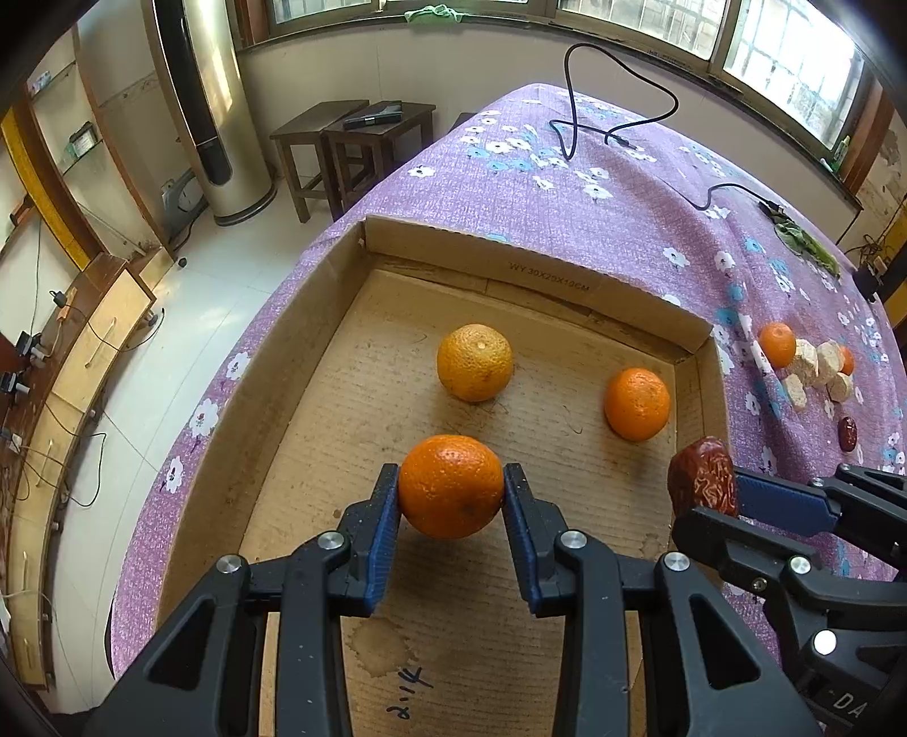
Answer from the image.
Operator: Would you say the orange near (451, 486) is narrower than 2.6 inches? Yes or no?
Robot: Yes.
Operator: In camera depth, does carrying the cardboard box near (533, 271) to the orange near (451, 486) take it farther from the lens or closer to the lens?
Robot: Closer.
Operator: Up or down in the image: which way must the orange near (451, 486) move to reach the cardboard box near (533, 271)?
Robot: Up.
